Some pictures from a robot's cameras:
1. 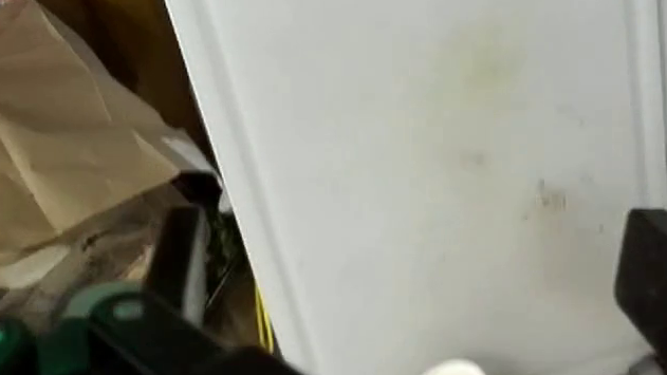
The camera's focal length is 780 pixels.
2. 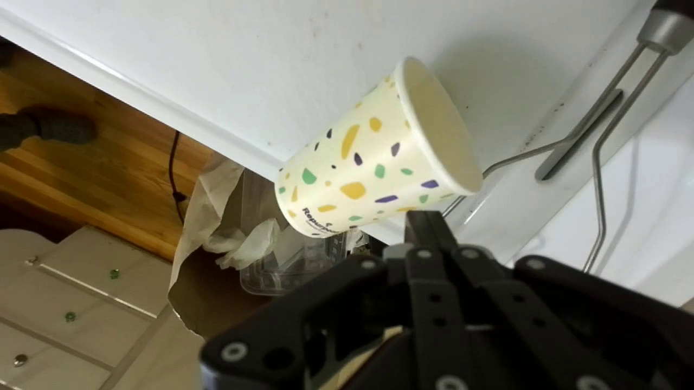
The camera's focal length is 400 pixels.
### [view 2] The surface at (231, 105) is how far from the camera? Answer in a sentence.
The z-distance from the camera to the surface at (231, 105) is 28.9 cm.

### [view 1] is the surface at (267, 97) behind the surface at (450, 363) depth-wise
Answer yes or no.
no

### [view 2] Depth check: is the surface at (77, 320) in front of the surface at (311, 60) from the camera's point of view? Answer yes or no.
no

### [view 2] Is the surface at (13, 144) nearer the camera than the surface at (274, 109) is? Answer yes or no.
no

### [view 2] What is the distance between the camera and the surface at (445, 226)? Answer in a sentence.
Looking through the camera, the surface at (445, 226) is about 15.0 cm away.

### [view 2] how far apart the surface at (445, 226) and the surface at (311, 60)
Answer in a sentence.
The real-world distance between the surface at (445, 226) and the surface at (311, 60) is approximately 16.6 cm.

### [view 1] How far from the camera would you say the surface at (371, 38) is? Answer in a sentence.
From the lens, the surface at (371, 38) is about 46.5 cm away.

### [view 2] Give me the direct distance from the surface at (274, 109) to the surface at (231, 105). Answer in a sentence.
The actual distance between the surface at (274, 109) and the surface at (231, 105) is close to 3.2 cm.

